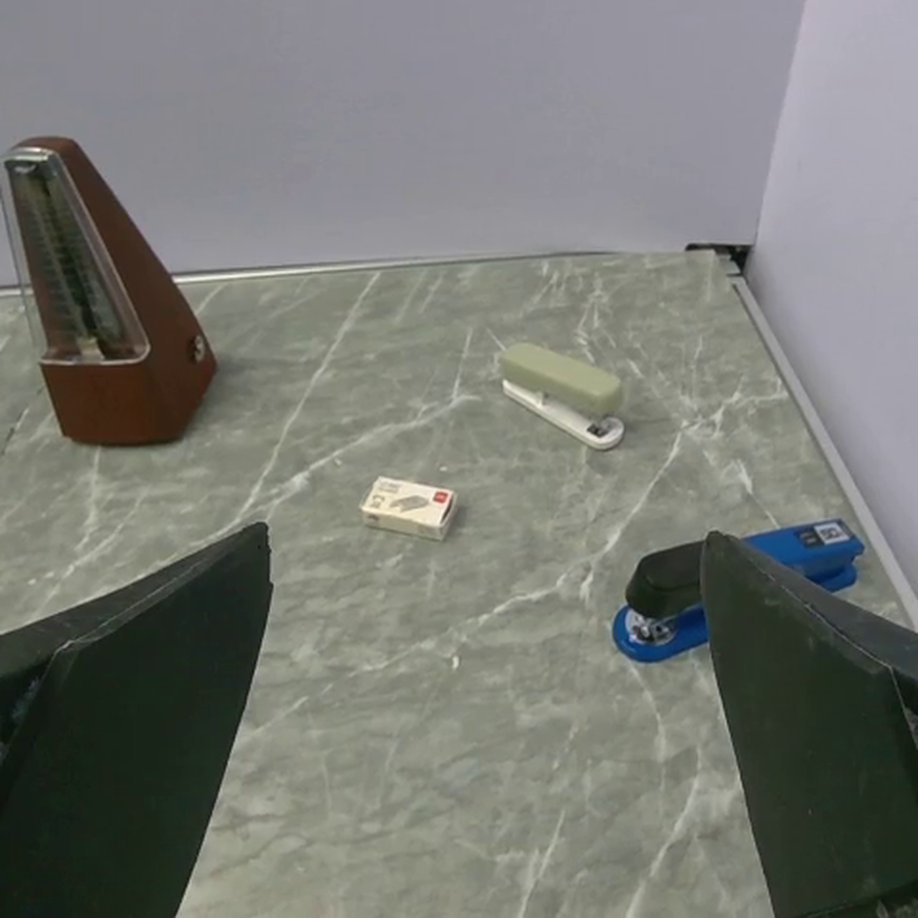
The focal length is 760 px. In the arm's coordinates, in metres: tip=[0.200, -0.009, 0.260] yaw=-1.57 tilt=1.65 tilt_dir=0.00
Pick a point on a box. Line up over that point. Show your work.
Box: pixel (408, 507)
Where the gripper would land: (531, 907)
Error right in the image ≈ -0.077 m
Error up in the image ≈ 0.225 m
Image right, in the arm's axes = (cos(yaw), sin(yaw)) = (cos(-1.57), sin(-1.57)) = (0.001, -1.000)
Image up, in the arm's axes = (-sin(yaw), cos(yaw)) = (1.000, 0.001)
Move = error right * image right + error up * image up = -0.077 * (0.001, -1.000) + 0.225 * (1.000, 0.001) = (0.225, 0.077) m
Target = tip + move = (0.200, -0.009) + (0.225, 0.077) = (0.425, 0.068) m
Length of the move = sqrt(0.225^2 + 0.077^2) = 0.238 m
Lined up already (within 0.02 m)? 0.238 >= 0.02, so no
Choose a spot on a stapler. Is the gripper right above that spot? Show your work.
Stapler: pixel (565, 391)
Where the gripper would land: (531, 907)
Error right in the image ≈ 0.027 m
Error up in the image ≈ 0.315 m
Image right, in the arm's axes = (cos(yaw), sin(yaw)) = (cos(-1.57), sin(-1.57)) = (0.001, -1.000)
Image up, in the arm's axes = (-sin(yaw), cos(yaw)) = (1.000, 0.001)
Move = error right * image right + error up * image up = 0.027 * (0.001, -1.000) + 0.315 * (1.000, 0.001) = (0.315, -0.027) m
Target = tip + move = (0.200, -0.009) + (0.315, -0.027) = (0.515, -0.036) m
Length of the move = sqrt(0.315^2 + (-0.027)^2) = 0.316 m
Lined up (within 0.02 m)? 0.316 >= 0.02, so no
